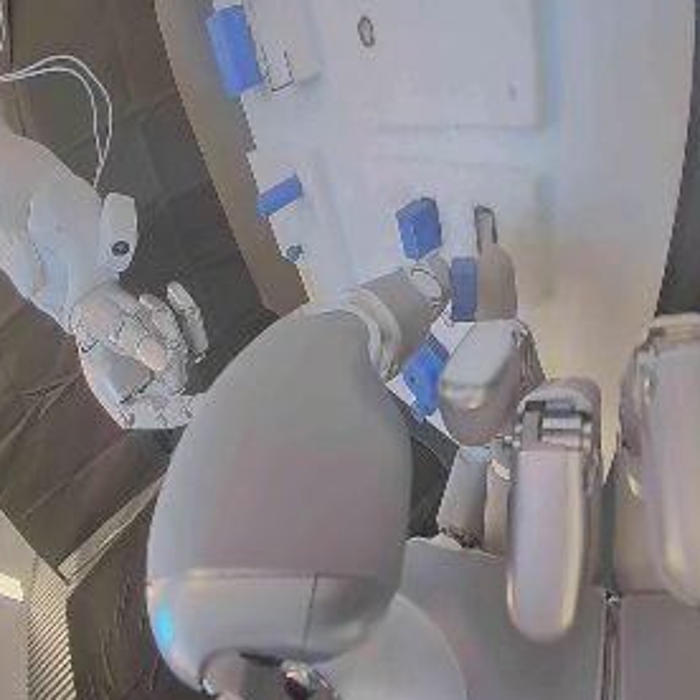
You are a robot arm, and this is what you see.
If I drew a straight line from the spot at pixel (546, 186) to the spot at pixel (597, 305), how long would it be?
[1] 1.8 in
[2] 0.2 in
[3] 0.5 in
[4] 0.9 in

1

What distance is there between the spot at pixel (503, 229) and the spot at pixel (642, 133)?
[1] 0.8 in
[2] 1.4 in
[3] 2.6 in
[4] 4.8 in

3

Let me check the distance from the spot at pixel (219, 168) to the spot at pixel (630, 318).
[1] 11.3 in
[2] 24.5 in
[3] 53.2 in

2

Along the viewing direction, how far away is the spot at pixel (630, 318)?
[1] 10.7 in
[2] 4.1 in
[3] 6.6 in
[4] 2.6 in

2

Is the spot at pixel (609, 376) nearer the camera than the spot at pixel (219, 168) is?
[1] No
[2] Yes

2

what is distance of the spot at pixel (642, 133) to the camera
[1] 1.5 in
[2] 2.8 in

2

